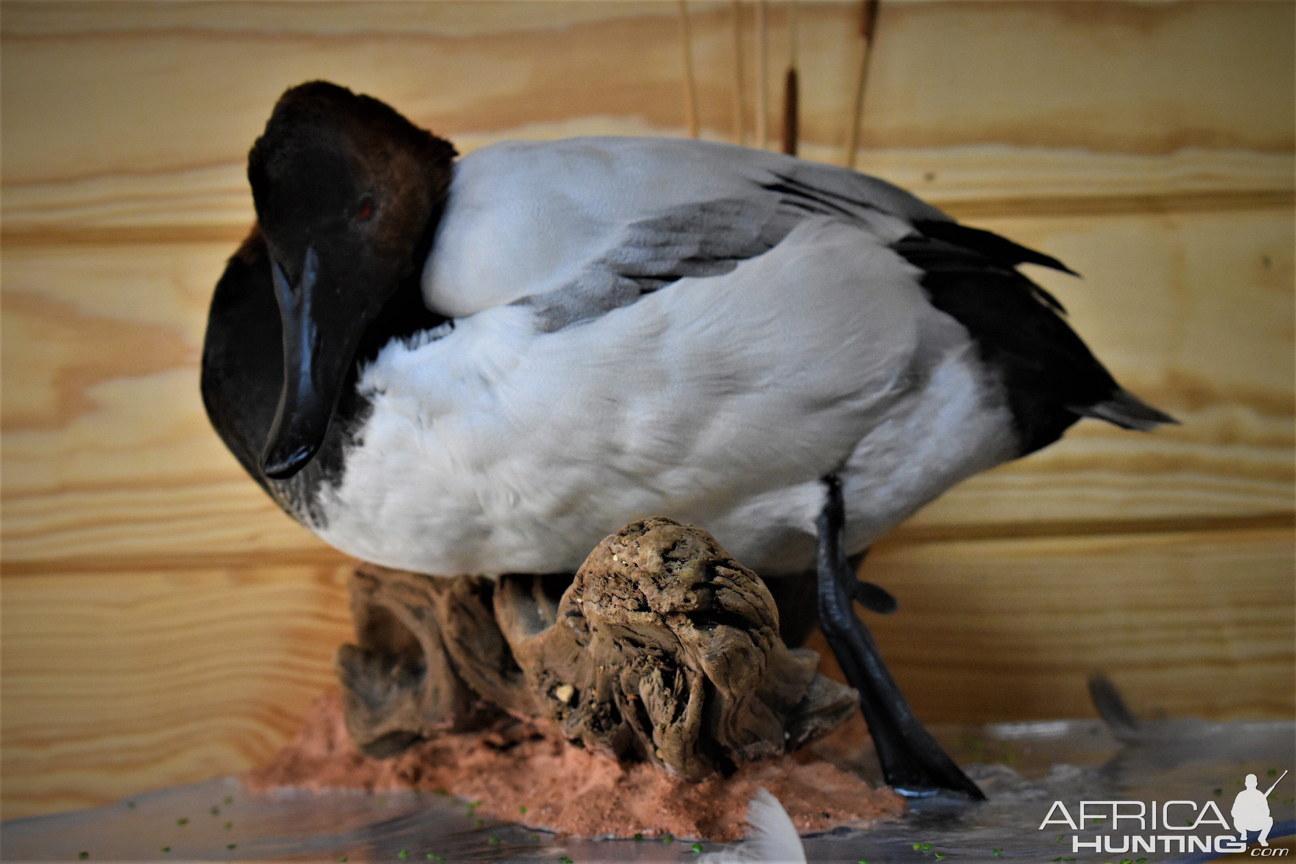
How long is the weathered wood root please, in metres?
roughly 0.186 m
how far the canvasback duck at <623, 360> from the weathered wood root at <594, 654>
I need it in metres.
roughly 0.104 m
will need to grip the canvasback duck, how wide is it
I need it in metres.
roughly 0.163 m
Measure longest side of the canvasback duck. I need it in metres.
roughly 0.359 m
